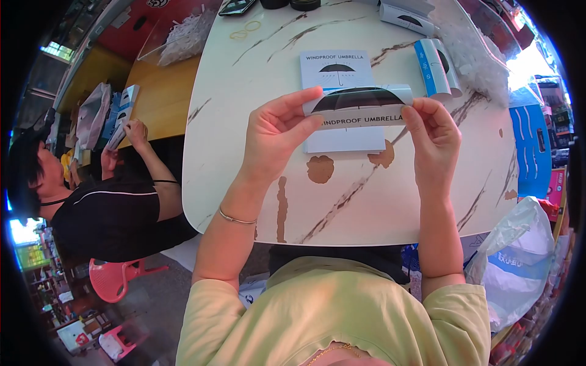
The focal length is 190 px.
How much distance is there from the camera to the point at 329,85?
268 millimetres

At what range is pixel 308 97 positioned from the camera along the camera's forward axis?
0.599ft

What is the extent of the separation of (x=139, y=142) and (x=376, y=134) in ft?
2.098

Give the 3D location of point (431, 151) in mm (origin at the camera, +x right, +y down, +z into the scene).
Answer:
(140, -34, 153)

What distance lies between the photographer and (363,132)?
0.856 ft

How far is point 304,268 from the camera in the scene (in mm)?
360

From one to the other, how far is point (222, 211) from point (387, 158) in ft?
0.836

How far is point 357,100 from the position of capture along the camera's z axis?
17.3 cm

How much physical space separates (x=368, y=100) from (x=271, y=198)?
0.197 m

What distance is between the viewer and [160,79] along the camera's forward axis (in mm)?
515

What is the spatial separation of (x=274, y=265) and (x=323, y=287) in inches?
10.36

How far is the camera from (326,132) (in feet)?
0.871

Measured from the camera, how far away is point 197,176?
306 millimetres

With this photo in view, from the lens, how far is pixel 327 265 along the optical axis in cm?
34.7

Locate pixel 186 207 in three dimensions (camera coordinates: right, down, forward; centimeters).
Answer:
(-20.7, 4.3, 31.2)

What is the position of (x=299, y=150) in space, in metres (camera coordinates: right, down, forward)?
(0.006, -0.051, 0.283)

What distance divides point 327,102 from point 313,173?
121 mm
